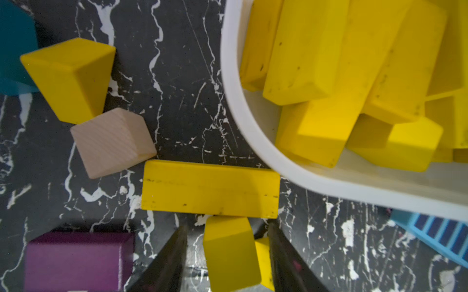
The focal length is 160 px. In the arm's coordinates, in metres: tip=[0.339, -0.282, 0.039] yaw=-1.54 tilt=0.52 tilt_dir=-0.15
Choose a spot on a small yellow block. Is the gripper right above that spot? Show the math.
Small yellow block: at (230, 253)
Where the gripper would land: (229, 234)
Gap right in the image ≈ 0.000 m
Gap up in the image ≈ -0.004 m
Image right, in the arm's axes = (cos(yaw), sin(yaw)) = (cos(-1.54), sin(-1.54)) = (0.031, -1.000)
Image up, in the arm's axes = (-sin(yaw), cos(yaw)) = (1.000, 0.031)
Move = gap right × image right + gap up × image up = 0.000 × (0.031, -1.000) + (-0.004) × (1.000, 0.031) = (-0.004, 0.000) m
Goal = tip + move = (0.339, -0.282) + (-0.004, 0.000) = (0.335, -0.282) m
Distance to move = √((-0.004)² + 0.000²) = 0.004 m
Lined up (within 0.02 m)? 0.004 < 0.02, so yes
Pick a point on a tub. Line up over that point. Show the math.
Tub: at (230, 76)
Where the gripper would land: (229, 234)
Gap right in the image ≈ -0.004 m
Gap up in the image ≈ 0.070 m
Image right, in the arm's axes = (cos(yaw), sin(yaw)) = (cos(-1.54), sin(-1.54)) = (0.031, -1.000)
Image up, in the arm's axes = (-sin(yaw), cos(yaw)) = (1.000, 0.031)
Move = gap right × image right + gap up × image up = -0.004 × (0.031, -1.000) + 0.070 × (1.000, 0.031) = (0.070, 0.006) m
Goal = tip + move = (0.339, -0.282) + (0.070, 0.006) = (0.409, -0.276) m
Distance to move = √(0.070² + 0.006²) = 0.070 m
Lined up to begin with (within 0.02 m)? 0.070 ≥ 0.02, so no
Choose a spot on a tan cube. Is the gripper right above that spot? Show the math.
Tan cube: at (111, 141)
Where the gripper would land: (229, 234)
Gap right in the image ≈ -0.064 m
Gap up in the image ≈ 0.051 m
Image right, in the arm's axes = (cos(yaw), sin(yaw)) = (cos(-1.54), sin(-1.54)) = (0.031, -1.000)
Image up, in the arm's axes = (-sin(yaw), cos(yaw)) = (1.000, 0.031)
Move = gap right × image right + gap up × image up = -0.064 × (0.031, -1.000) + 0.051 × (1.000, 0.031) = (0.049, 0.066) m
Goal = tip + move = (0.339, -0.282) + (0.049, 0.066) = (0.388, -0.216) m
Distance to move = √(0.049² + 0.066²) = 0.082 m
Lined up (within 0.02 m)? 0.082 ≥ 0.02, so no
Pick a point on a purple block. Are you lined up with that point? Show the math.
Purple block: at (76, 260)
Where the gripper would land: (229, 234)
Gap right in the image ≈ -0.094 m
Gap up in the image ≈ -0.018 m
Image right, in the arm's axes = (cos(yaw), sin(yaw)) = (cos(-1.54), sin(-1.54)) = (0.031, -1.000)
Image up, in the arm's axes = (-sin(yaw), cos(yaw)) = (1.000, 0.031)
Move = gap right × image right + gap up × image up = -0.094 × (0.031, -1.000) + (-0.018) × (1.000, 0.031) = (-0.021, 0.093) m
Goal = tip + move = (0.339, -0.282) + (-0.021, 0.093) = (0.318, -0.189) m
Distance to move = √((-0.021)² + 0.093²) = 0.095 m
Lined up (within 0.02 m)? 0.095 ≥ 0.02, so no
